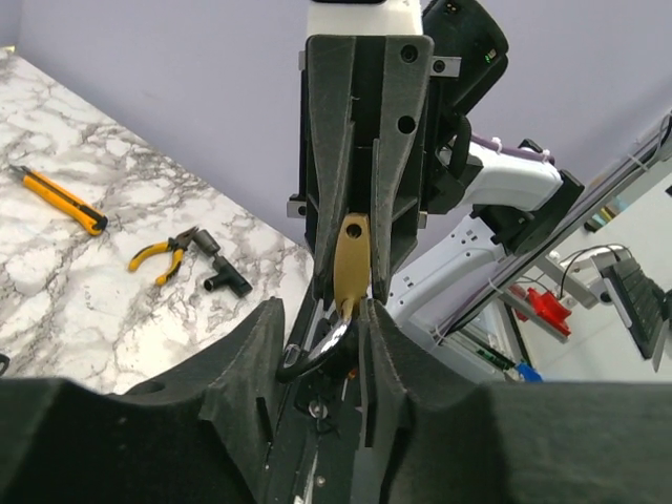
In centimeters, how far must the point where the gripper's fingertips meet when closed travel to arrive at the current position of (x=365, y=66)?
12.0

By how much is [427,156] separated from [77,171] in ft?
2.077

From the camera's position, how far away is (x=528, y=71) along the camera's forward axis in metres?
0.674

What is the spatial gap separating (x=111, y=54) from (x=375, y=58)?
780 mm

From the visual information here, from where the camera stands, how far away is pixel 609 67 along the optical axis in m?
0.652

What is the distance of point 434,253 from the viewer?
562 millimetres

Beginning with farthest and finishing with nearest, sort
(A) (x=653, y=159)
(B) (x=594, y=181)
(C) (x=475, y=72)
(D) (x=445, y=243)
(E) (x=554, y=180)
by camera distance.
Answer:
(B) (x=594, y=181), (A) (x=653, y=159), (D) (x=445, y=243), (E) (x=554, y=180), (C) (x=475, y=72)

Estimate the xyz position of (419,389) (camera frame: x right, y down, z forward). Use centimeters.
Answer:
(1.4, 2.3, 7.2)

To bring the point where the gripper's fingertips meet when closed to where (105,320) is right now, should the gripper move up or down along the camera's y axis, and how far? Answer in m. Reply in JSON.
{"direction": "down", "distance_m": 0.059}

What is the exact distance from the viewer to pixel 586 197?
718 millimetres

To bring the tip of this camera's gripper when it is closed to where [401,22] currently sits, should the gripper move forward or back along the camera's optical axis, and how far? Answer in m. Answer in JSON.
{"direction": "forward", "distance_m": 0.052}

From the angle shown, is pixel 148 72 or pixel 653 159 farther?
pixel 148 72

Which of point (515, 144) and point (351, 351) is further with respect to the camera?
point (515, 144)

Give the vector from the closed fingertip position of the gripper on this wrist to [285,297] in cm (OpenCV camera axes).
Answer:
(-9.0, 5.3, 58.6)

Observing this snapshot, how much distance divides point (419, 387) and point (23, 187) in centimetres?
68.1

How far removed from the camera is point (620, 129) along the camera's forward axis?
692 millimetres

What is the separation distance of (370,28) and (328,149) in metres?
0.070

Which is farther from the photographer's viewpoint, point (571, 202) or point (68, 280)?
point (68, 280)

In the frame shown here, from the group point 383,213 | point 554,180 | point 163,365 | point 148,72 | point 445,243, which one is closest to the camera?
point 383,213

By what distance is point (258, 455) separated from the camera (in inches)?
3.86

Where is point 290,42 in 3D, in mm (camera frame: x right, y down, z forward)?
(-86, -373, 711)

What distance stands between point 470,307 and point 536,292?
69.6cm

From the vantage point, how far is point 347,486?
1.756 feet

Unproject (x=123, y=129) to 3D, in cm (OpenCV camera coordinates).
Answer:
(-42.2, -24.9, 79.6)

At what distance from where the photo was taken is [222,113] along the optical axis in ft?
2.589

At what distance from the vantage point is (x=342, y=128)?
7.24 inches

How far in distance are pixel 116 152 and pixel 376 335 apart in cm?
78.0
